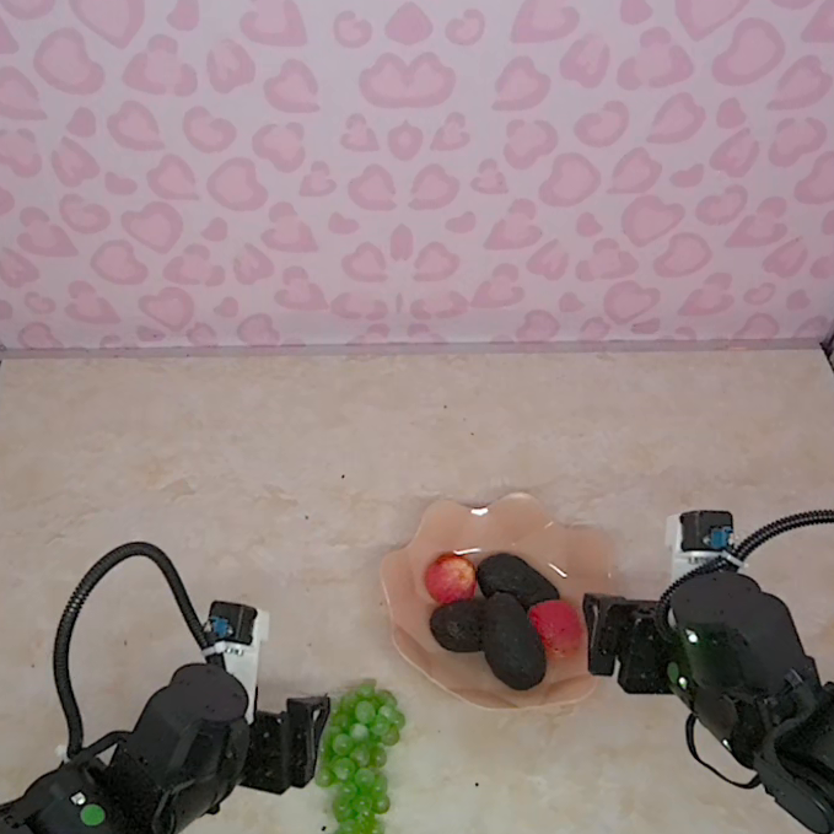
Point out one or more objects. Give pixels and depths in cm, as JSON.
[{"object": "red apple near grapes", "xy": [450, 576], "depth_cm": 94.6}, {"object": "dark avocado", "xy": [511, 643], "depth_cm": 87.8}, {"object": "dark avocado", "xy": [457, 625], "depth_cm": 91.6}, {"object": "red apple", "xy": [560, 630], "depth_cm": 90.0}]
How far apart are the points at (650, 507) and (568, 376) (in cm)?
21.7
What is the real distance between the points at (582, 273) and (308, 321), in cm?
36.3
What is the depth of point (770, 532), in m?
0.66
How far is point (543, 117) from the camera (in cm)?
101.9
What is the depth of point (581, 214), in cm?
111.1
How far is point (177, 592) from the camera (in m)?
0.69
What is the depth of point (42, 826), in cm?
57.4
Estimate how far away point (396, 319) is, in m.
1.23
